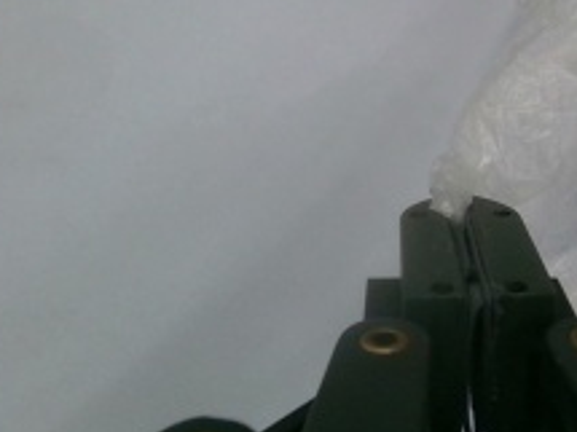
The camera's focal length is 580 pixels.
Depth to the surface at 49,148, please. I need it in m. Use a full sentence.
The surface at 49,148 sits 0.232 m from the camera.
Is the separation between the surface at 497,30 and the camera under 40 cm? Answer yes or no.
Yes.
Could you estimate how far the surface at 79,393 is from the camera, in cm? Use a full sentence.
In camera coordinates, the surface at 79,393 has a depth of 17.8 cm.
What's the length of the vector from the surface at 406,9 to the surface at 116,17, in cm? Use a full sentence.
The surface at 406,9 and the surface at 116,17 are 12.5 cm apart.
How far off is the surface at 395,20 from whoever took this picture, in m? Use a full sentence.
The surface at 395,20 sits 0.243 m from the camera.
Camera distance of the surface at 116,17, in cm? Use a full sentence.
The camera is separated from the surface at 116,17 by 26.8 cm.
